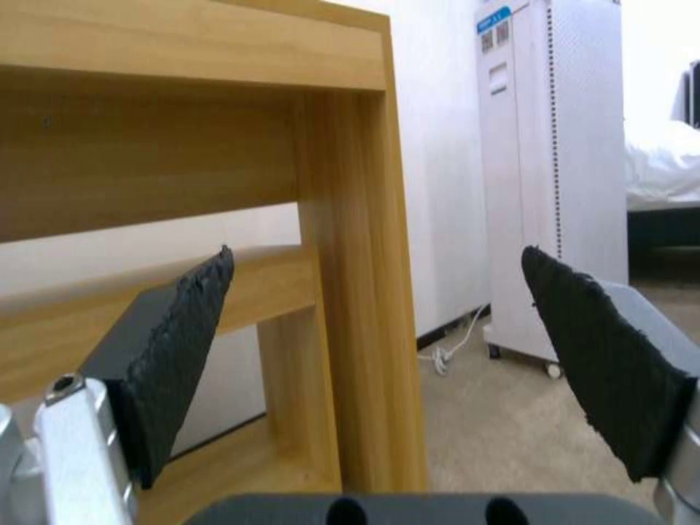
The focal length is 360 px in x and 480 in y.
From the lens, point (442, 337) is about 1.74 m away.
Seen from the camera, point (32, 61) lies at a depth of 0.36 m.
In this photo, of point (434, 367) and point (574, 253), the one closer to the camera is point (574, 253).
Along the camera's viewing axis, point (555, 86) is 1.06 m out.
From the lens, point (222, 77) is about 0.46 m away.
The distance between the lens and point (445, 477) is 0.88 m.
